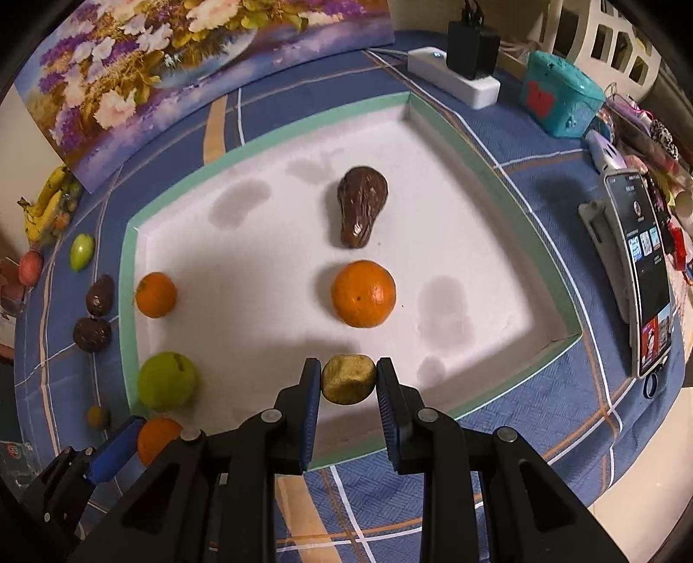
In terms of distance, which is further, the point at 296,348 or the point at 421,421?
the point at 296,348

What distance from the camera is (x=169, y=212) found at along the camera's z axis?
0.659 ft

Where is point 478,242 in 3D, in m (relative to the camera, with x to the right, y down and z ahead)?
(0.090, -0.037, 0.159)

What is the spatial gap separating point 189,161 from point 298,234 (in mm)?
182

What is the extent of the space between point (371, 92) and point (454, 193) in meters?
0.163

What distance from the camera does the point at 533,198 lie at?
164 millimetres

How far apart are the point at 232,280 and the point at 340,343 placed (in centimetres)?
9.0

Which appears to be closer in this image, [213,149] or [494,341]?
[494,341]

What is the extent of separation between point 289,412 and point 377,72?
0.360m

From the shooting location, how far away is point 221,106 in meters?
0.263

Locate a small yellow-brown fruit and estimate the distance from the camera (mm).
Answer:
[348,380], 108 mm

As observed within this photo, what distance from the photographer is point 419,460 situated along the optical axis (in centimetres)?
6.5

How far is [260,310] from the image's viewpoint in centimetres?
16.8

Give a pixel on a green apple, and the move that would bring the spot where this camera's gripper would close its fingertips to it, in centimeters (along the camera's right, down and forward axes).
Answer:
[166,381], offset (-10.9, 1.5, 0.0)

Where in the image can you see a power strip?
(454, 78)

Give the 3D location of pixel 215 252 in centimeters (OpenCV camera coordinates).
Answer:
(-10.2, -3.5, 18.8)

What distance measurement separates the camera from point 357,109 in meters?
0.184

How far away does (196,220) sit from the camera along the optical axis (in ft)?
0.661

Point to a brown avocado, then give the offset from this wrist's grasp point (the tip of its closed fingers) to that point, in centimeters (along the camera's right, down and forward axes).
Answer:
(361, 208), offset (0.9, -8.9, 2.1)

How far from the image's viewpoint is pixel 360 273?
0.134 m

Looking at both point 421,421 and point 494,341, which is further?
point 494,341
